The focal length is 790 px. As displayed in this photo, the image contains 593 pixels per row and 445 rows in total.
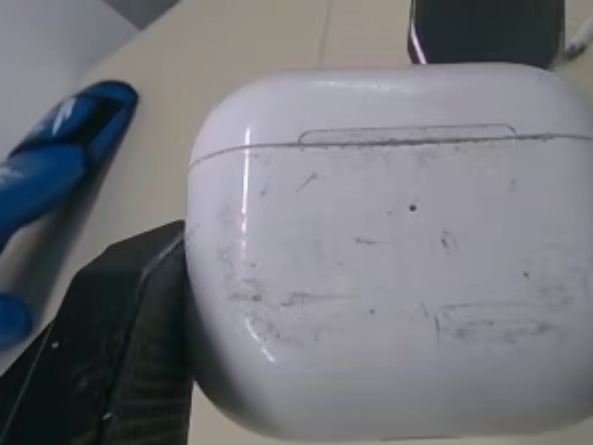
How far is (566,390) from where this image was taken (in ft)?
0.269

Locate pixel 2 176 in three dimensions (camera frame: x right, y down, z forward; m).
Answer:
(-0.216, -0.035, 0.595)

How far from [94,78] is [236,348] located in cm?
79.7

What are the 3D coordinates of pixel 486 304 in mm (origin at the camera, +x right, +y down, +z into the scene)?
(20, 8, 82)

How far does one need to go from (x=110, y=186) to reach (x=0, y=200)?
0.306ft

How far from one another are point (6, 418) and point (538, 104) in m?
0.065

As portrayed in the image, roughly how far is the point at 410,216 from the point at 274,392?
0.024 m

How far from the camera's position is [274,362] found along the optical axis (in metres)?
0.083

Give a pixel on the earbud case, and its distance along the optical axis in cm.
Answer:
(412,258), 8.5 cm

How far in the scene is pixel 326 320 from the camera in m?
0.083

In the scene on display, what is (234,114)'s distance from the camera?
0.094 metres

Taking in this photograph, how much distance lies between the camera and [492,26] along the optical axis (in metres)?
0.129

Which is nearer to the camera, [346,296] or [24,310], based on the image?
[346,296]

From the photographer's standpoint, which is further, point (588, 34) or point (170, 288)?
point (588, 34)

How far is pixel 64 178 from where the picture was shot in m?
0.617

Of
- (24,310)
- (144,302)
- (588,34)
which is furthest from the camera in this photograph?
(24,310)

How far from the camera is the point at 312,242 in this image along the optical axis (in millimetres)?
86

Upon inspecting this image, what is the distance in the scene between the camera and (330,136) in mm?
91
